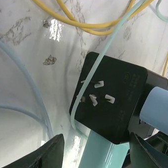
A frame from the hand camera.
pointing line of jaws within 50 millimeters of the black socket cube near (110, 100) yes
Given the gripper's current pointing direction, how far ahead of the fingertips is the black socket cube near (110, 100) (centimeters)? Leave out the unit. 2.1
